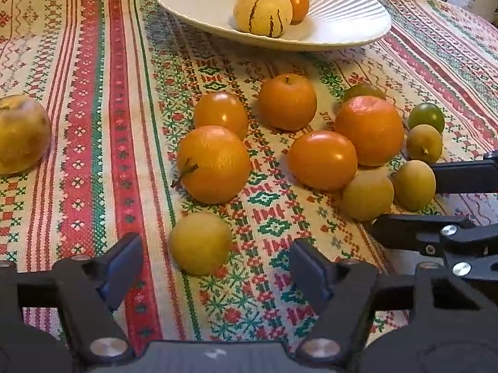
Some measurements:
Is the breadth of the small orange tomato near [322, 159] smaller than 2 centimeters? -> No
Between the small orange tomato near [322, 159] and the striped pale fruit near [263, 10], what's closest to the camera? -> The small orange tomato
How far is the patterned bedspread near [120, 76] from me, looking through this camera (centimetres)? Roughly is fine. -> 27 centimeters
